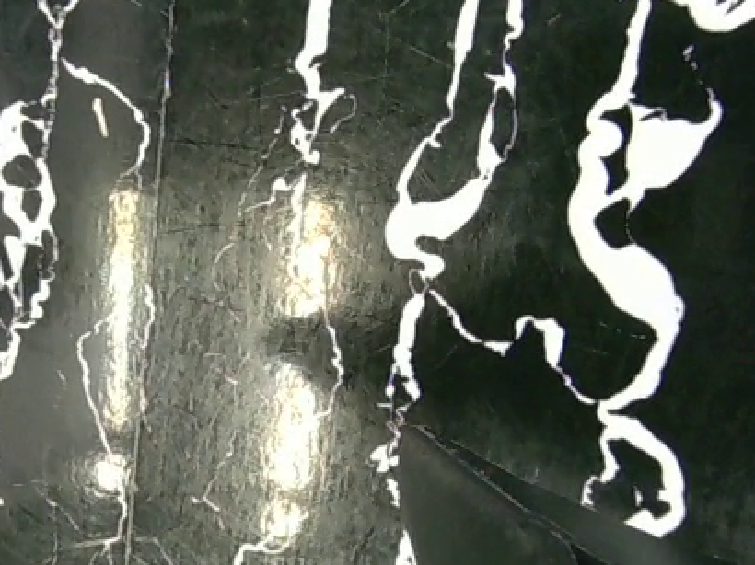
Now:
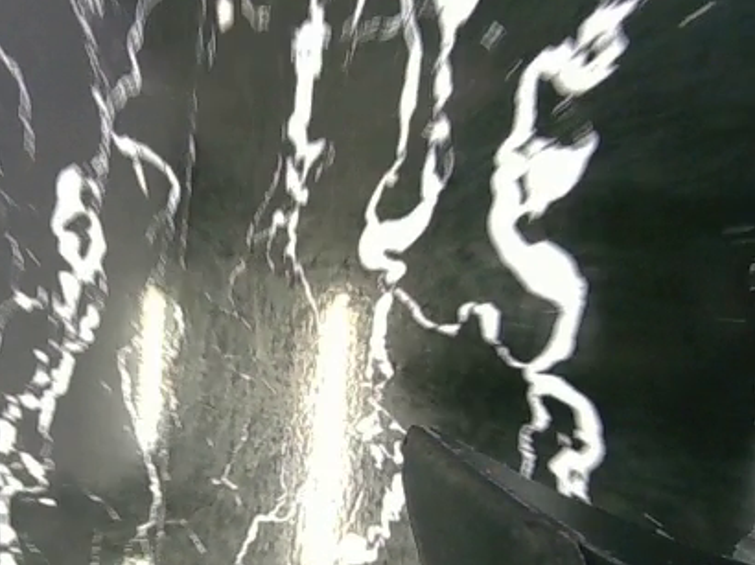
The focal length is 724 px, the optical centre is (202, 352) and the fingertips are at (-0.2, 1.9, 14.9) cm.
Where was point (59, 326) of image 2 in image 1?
[6, 300]
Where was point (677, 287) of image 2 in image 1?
out of view
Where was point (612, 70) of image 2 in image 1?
out of view
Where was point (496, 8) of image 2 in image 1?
out of view
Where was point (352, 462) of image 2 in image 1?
[363, 496]
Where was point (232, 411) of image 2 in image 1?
[216, 420]
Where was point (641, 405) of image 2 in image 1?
[743, 464]
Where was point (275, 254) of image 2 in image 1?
[273, 232]
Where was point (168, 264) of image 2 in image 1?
[136, 232]
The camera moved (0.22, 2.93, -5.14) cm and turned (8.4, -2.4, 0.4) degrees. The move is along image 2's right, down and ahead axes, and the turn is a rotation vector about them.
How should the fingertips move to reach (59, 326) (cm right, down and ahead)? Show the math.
Match in image 1: (6, 300)
Lens distortion: small
With the camera's turn undone = (6, 300) rotated by (-8.4, 2.4, -0.4) degrees = (38, 408)
Disparity in y = 408 − 326 = 82 px
Pixels from centre = 408 − 352 = 56 px
Depth = (focal length × move down − pixels from centre × move ahead) ÷ disparity = (724 × 2.93 − 56 × (-5.14)) ÷ 82 = (2121.32 − (-287.84)) ÷ 82 = 2409.16 ÷ 82 = 29.4 cm
Right of the camera = (x − centre x) × depth ÷ focal length = (59 − 202) × 29.4 ÷ 724 = -5.8 cm
Down from the camera = (y − centre y) × depth ÷ focal length = (326 − 352) × 29.4 ÷ 724 = -1.1 cm
Offset = (right, down, depth) − fingertips = (-5.8, -1.1, 29.4) − (-0.2, 1.9, 14.9) = (-5.6, -3.0, 14.5) cm
If I closed now, would that point be between the fingertips? no
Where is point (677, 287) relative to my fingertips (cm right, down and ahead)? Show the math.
Match in image 1: out of view, so can't triangulate
Estimated depth ≈ 18.4 cm
Right of the camera = (x − centre x) × depth ÷ focal length = (677 − 202) × 18.4 ÷ 724 = 12.1 cm
Down from the camera = (y − centre y) × depth ÷ focal length = (287 − 352) × 18.4 ÷ 724 = -1.7 cm
Offset = (right, down, depth) − fingertips = (12.1, -1.7, 18.4) − (-0.2, 1.9, 14.9) = (12.3, -3.6, 3.5) cm
If I closed now, would that point be between the fingertips? no
